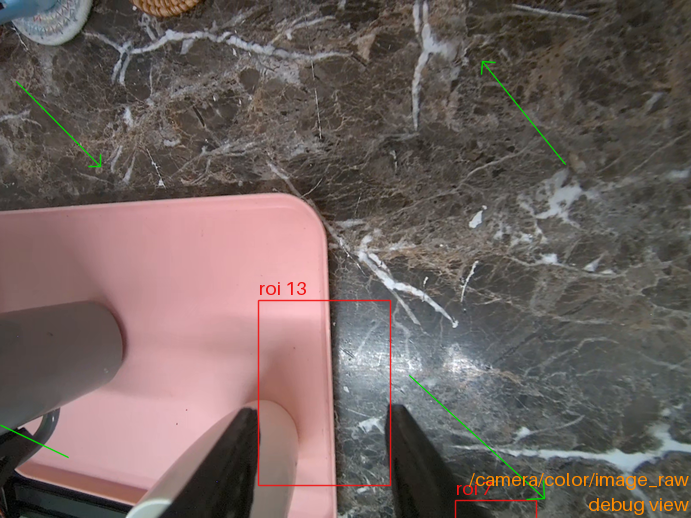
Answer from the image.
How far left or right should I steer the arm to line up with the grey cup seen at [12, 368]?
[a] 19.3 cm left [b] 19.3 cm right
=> [a] 19.3 cm left
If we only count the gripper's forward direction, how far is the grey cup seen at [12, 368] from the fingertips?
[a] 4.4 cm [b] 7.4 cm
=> [b] 7.4 cm
